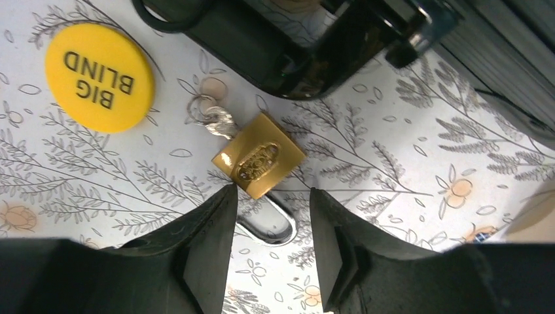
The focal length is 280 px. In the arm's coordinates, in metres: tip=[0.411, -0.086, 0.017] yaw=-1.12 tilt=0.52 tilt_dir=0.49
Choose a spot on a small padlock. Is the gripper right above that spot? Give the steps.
Small padlock: pixel (262, 154)
Spot straight below the gripper: (275, 190)
Gap right in the picture ≈ -0.005 m
Gap up in the picture ≈ 0.026 m
Picture right, in the arm's axes = (cos(yaw), sin(yaw)) = (cos(-1.12), sin(-1.12)) = (0.436, -0.900)
Picture up, in the arm's axes = (-sin(yaw), cos(yaw)) = (0.900, 0.436)
Move = gap right · picture right + gap up · picture up = -0.005 · (0.436, -0.900) + 0.026 · (0.900, 0.436) = (0.021, 0.016) m
Target = tip + move = (0.411, -0.086) + (0.021, 0.016) = (0.432, -0.070) m
Length of the move = √(0.021² + 0.016²) = 0.026 m
Lined up (within 0.02 m)? 0.026 ≥ 0.02, so no
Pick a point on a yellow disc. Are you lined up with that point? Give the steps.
Yellow disc: pixel (99, 72)
Spot straight below the gripper: (275, 190)
Gap right in the picture ≈ -0.082 m
Gap up in the picture ≈ 0.063 m
Picture right, in the arm's axes = (cos(yaw), sin(yaw)) = (cos(-1.12), sin(-1.12)) = (0.436, -0.900)
Picture up, in the arm's axes = (-sin(yaw), cos(yaw)) = (0.900, 0.436)
Move = gap right · picture right + gap up · picture up = -0.082 · (0.436, -0.900) + 0.063 · (0.900, 0.436) = (0.021, 0.101) m
Target = tip + move = (0.411, -0.086) + (0.021, 0.101) = (0.432, 0.015) m
Length of the move = √(0.021² + 0.101²) = 0.103 m
Lined up (within 0.02 m)? 0.103 ≥ 0.02, so no
